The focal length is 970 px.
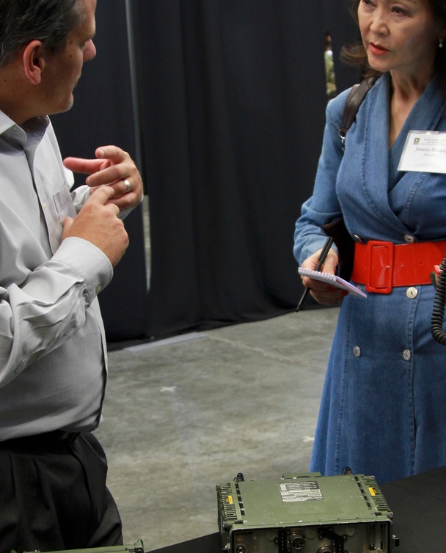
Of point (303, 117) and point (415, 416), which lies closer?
point (415, 416)

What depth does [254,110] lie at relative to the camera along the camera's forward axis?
5.43m

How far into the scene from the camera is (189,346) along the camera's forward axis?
16.4 feet

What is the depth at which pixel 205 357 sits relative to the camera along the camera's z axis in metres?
4.81

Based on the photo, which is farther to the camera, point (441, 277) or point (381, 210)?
point (381, 210)

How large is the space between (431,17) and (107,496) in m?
1.09

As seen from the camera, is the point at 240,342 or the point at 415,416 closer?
the point at 415,416

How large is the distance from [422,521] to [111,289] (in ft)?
12.2

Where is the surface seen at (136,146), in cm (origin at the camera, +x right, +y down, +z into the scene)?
(-45, -68, 508)

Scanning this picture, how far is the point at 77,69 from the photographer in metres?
1.42

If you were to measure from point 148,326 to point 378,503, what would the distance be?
3.92 m

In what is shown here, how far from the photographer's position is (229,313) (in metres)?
5.40

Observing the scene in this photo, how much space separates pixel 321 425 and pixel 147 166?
321 cm

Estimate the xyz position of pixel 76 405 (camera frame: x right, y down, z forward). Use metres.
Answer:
(-0.23, 0.20, 1.49)

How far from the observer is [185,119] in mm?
5148

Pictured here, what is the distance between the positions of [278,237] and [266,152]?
492 millimetres

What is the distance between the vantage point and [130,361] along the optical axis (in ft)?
15.8

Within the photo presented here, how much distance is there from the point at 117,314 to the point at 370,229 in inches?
128

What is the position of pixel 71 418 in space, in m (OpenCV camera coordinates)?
(-0.23, 0.22, 1.48)

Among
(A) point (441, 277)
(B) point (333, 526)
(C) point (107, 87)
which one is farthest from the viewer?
(C) point (107, 87)

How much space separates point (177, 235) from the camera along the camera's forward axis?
5.21 meters

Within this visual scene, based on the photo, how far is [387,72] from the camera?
206 centimetres

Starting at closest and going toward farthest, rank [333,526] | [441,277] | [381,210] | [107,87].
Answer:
[333,526]
[441,277]
[381,210]
[107,87]
